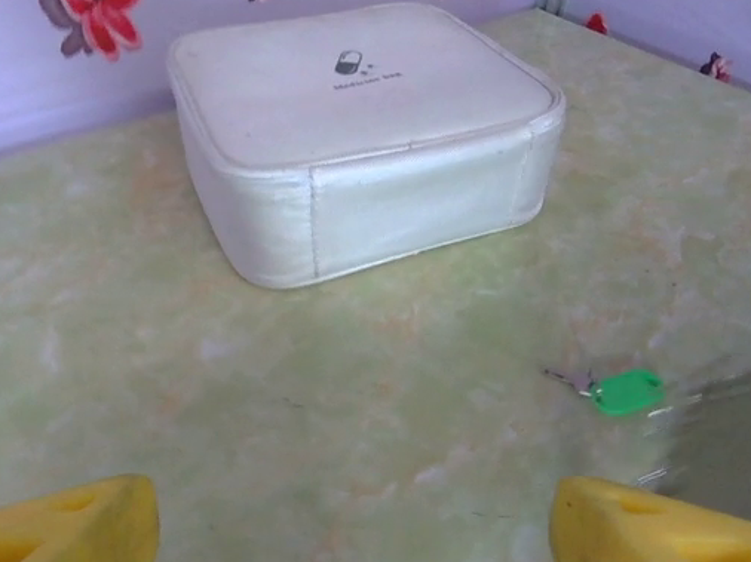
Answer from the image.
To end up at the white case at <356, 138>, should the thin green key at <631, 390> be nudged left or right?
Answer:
left
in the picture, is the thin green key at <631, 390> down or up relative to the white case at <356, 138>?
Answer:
down
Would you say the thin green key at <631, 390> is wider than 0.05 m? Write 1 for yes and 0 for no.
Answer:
0
